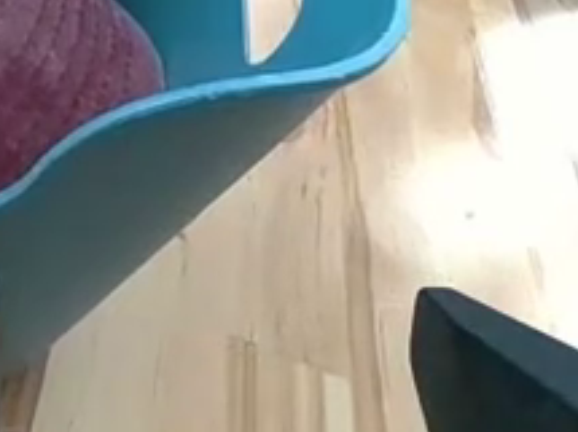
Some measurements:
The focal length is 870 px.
- Report the depth value at pixel x=323, y=210.
- 0.30m
- Is pixel x=65, y=403 more in the foreground than pixel x=393, y=374? (yes/no)
- yes
- Please compute the straight-line distance between pixel x=323, y=210 and pixel x=393, y=374.
- 0.06m
